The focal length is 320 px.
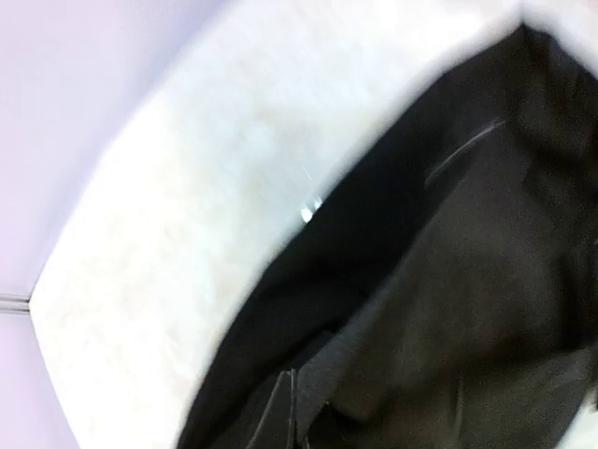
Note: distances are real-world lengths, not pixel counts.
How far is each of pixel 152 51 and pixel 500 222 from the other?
0.47 m

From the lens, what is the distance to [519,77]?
17.0 cm

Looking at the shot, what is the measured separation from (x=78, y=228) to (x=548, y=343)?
22.62 inches

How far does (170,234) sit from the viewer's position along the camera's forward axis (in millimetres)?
332

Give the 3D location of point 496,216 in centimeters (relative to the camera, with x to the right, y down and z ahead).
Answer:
(13.2, -0.2, 18.1)

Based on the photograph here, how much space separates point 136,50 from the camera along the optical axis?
36.7 cm

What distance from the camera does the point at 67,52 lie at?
0.981ft

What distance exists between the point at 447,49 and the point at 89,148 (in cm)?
49.9

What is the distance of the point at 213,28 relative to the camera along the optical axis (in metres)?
0.40

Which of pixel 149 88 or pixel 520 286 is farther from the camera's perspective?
pixel 149 88

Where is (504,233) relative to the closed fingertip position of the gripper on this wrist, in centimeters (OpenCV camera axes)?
(13.4, -4.4, 8.4)

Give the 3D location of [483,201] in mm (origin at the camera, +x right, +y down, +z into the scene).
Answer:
(124, -12, 187)

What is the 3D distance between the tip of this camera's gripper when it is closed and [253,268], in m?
0.19

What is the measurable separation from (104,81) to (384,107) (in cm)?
37.7

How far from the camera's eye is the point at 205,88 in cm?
36.8

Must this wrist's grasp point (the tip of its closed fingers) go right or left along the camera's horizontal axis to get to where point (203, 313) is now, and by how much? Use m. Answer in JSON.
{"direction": "left", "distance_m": 0.092}

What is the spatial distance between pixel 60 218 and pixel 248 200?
0.39m

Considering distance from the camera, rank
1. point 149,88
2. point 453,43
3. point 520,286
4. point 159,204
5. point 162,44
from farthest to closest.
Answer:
point 149,88 > point 162,44 > point 159,204 > point 453,43 > point 520,286

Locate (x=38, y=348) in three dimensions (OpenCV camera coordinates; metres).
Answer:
(-0.489, 0.244, 0.431)

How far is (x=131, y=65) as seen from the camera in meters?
0.38

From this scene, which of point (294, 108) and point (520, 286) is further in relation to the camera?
point (294, 108)

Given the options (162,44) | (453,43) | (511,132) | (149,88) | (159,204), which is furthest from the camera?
(149,88)

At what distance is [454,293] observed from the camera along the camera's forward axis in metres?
0.18

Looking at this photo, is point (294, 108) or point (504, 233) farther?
point (294, 108)

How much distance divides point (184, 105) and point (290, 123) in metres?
0.17

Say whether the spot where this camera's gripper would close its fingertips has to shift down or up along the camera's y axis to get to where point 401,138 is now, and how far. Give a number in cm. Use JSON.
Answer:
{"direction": "up", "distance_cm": 10.5}

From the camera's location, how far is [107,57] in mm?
345
